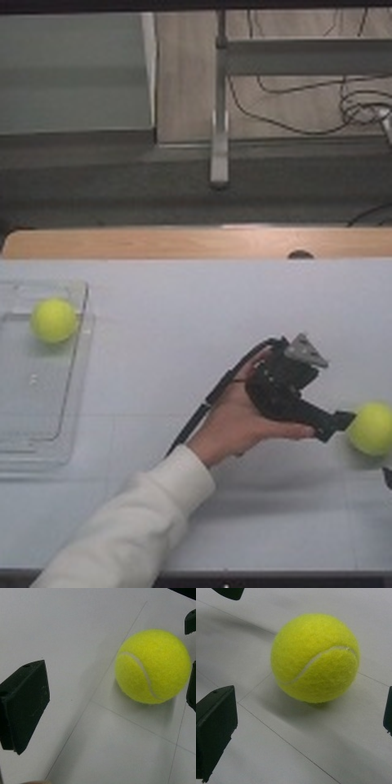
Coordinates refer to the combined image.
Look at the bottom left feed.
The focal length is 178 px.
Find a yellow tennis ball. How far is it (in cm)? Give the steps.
Pixel: (153, 665)
Opposite edges: (125, 693), (179, 639)
Size in the image = sqrt((179 - 125)^2 + (693 - 639)^2) = 76 px
True size: about 6.2 cm
Depth = focal length * true size / size in the image = 178 * 6.2 / 76 = 14.5 cm
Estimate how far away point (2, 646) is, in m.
0.180
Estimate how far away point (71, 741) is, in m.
0.149
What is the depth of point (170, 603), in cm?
28.1
